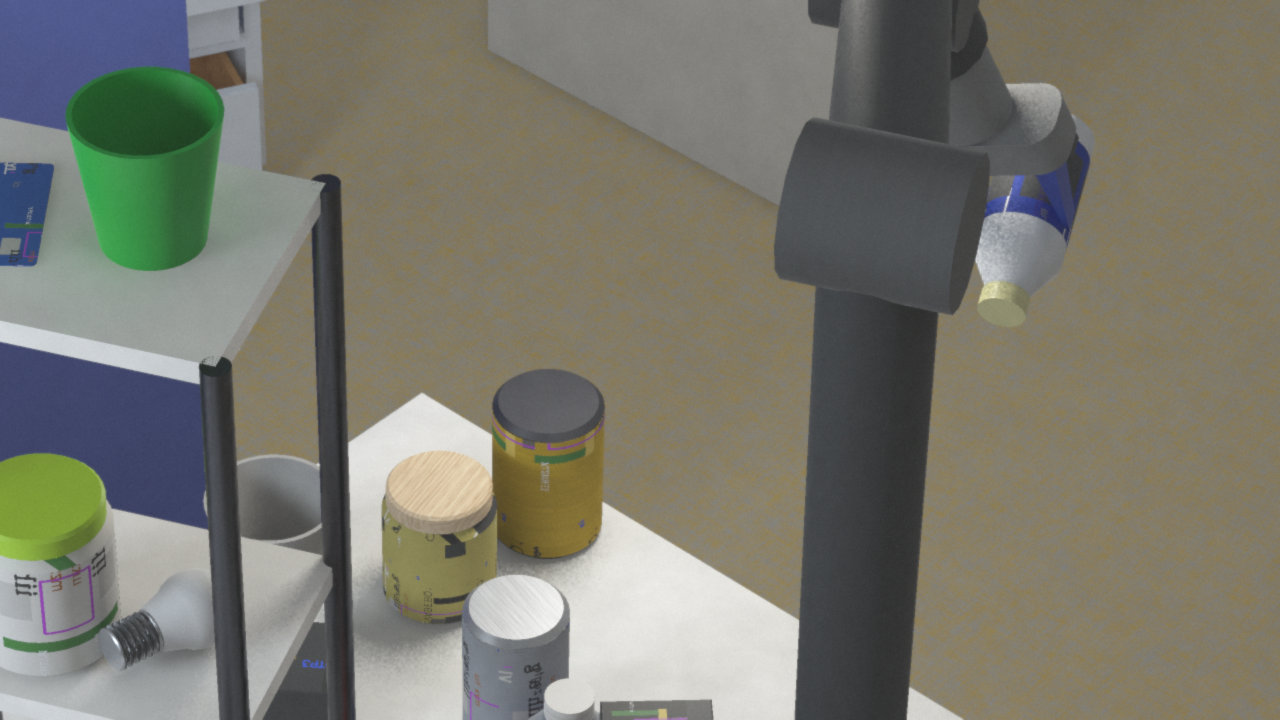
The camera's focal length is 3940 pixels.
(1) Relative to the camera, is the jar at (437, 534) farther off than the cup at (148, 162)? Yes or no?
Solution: Yes.
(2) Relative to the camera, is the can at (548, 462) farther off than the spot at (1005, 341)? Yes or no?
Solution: No.
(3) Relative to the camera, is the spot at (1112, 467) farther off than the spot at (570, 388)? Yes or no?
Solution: Yes.
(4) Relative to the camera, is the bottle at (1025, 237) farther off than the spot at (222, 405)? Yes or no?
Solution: Yes.
